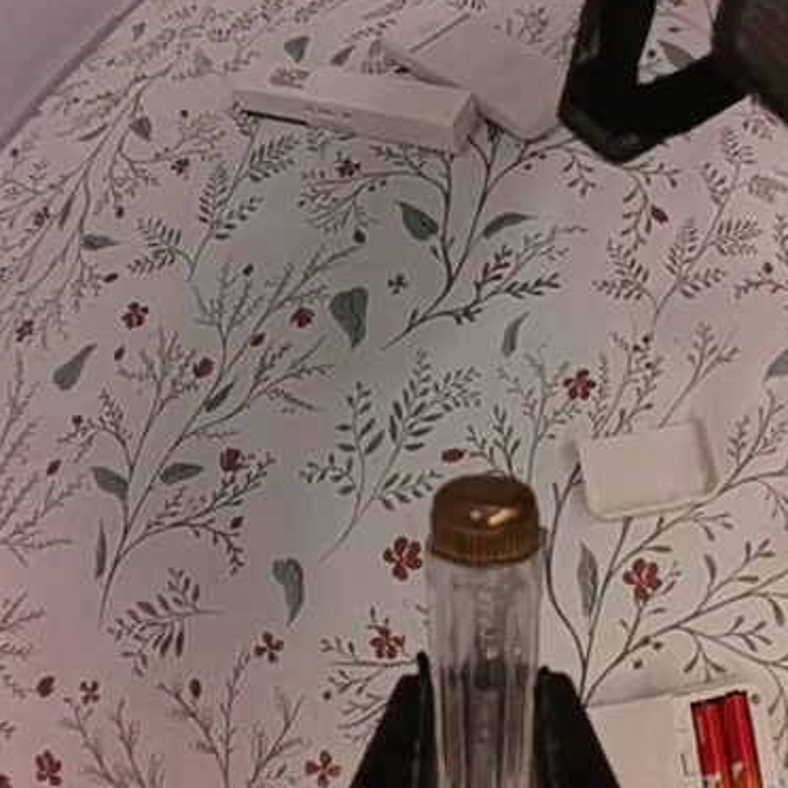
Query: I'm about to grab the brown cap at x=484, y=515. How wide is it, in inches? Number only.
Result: 0.5
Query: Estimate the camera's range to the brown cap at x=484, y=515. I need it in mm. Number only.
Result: 81
